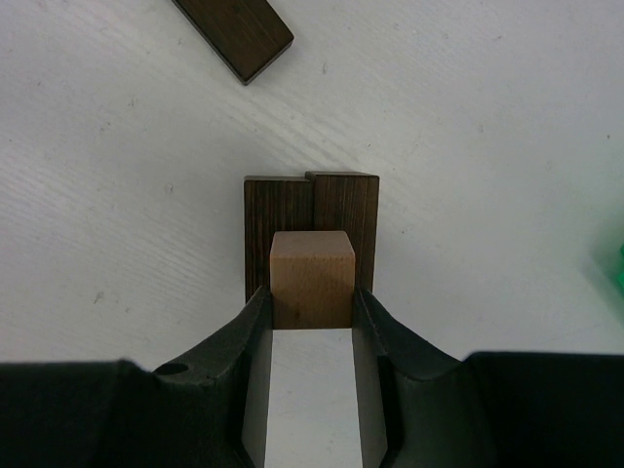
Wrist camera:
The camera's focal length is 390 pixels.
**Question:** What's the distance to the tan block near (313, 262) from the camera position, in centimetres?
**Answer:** 13.1 centimetres, roughly.

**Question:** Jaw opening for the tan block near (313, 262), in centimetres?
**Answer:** About 2.9 centimetres across.

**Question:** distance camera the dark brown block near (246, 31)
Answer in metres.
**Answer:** 0.160 metres, roughly.

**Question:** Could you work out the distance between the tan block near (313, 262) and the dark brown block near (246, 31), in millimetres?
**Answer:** Around 104 millimetres.

